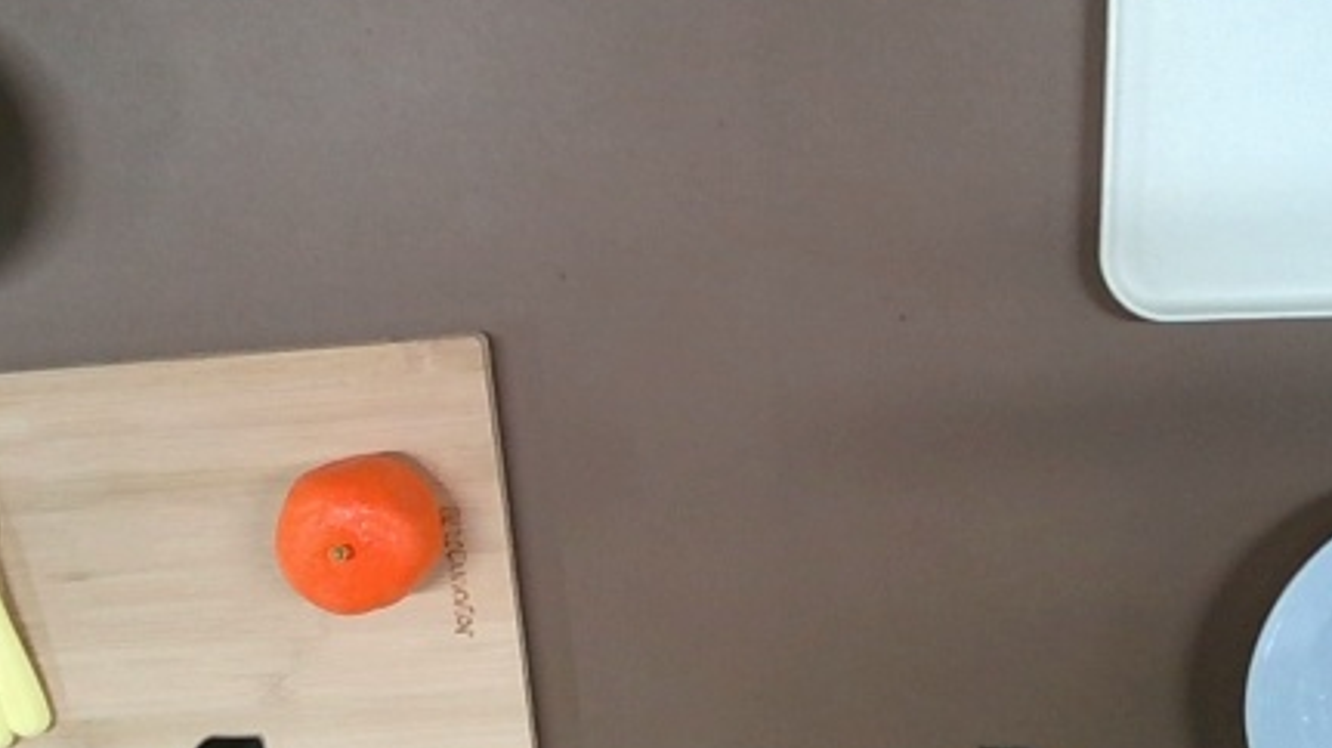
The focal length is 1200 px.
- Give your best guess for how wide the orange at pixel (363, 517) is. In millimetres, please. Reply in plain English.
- The estimated width of the orange at pixel (363, 517) is 75 millimetres.
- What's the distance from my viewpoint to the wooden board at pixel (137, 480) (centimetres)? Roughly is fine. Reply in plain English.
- The distance from the camera to the wooden board at pixel (137, 480) is 60 centimetres.
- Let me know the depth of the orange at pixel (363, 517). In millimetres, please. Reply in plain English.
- From where the picture was taken, the orange at pixel (363, 517) is about 541 millimetres away.
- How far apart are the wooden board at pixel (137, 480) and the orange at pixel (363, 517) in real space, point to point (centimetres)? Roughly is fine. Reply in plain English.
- Going straight from the wooden board at pixel (137, 480) to the orange at pixel (363, 517) covers 14 centimetres.
